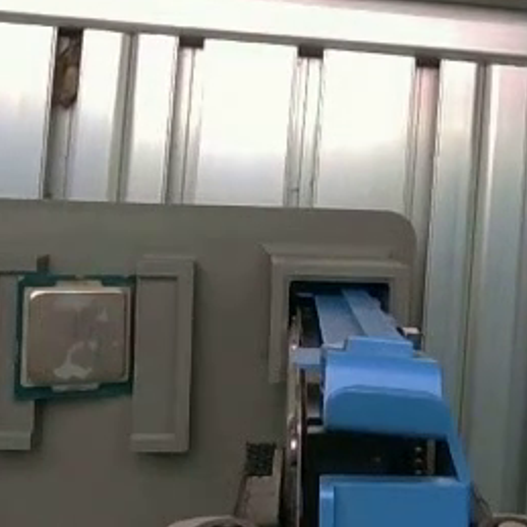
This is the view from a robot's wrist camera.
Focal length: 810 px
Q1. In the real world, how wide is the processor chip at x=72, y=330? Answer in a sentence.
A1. In reality, the processor chip at x=72, y=330 is 3.2 centimeters wide.

